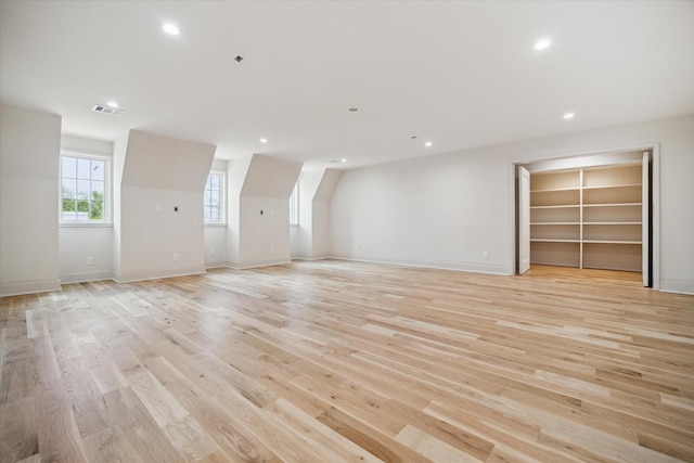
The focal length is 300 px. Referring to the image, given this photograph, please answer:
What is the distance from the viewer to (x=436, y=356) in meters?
2.24

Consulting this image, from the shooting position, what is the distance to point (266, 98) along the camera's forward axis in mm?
3691

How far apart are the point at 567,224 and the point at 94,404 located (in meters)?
8.26

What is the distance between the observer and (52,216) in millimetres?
4551

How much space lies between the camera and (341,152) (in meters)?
6.46

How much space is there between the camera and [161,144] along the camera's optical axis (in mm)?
5281

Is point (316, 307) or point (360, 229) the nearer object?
point (316, 307)

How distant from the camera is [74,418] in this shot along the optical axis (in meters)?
1.55

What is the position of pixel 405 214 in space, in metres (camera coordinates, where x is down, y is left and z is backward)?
(-0.42, -1.41, -7.35)

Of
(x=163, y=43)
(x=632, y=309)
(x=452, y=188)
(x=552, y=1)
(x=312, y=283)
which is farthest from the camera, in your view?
(x=452, y=188)

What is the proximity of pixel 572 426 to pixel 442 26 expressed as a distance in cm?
271

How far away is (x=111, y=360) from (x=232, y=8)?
2690 mm

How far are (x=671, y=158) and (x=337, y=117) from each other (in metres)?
4.89

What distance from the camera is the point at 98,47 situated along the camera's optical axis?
8.57ft

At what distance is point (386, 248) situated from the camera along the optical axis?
304 inches

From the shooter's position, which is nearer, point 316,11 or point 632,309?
point 316,11

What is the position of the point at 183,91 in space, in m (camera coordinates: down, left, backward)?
(-1.62, 1.89, -3.49)

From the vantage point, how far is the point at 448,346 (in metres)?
2.42

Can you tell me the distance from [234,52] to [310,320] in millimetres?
2636

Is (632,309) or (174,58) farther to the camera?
(632,309)

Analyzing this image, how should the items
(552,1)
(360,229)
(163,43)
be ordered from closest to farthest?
(552,1) < (163,43) < (360,229)

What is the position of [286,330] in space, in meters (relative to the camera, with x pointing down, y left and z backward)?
(0.92, 0.56, -2.83)

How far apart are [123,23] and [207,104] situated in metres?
1.58
